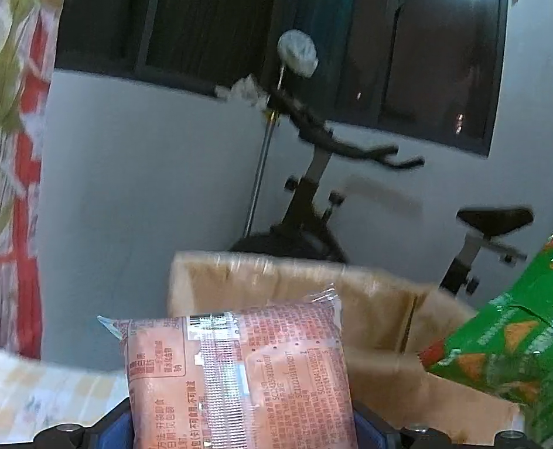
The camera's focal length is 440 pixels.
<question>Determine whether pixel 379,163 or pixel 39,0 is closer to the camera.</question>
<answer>In the depth comparison of pixel 379,163 and pixel 39,0, the closer one is pixel 39,0.</answer>
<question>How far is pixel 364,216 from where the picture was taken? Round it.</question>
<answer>The camera is separated from pixel 364,216 by 1.7 m.</answer>
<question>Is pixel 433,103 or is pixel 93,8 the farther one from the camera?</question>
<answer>Of the pair pixel 433,103 and pixel 93,8, the one farther out is pixel 433,103.</answer>
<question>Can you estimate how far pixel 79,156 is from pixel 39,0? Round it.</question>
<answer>The direct distance between pixel 39,0 and pixel 79,156 works out to 0.6 m.</answer>
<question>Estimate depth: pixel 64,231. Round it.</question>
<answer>Pixel 64,231 appears at a camera distance of 1.1 m.</answer>
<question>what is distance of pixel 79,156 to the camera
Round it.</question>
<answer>The range from the camera to pixel 79,156 is 1.1 m.</answer>
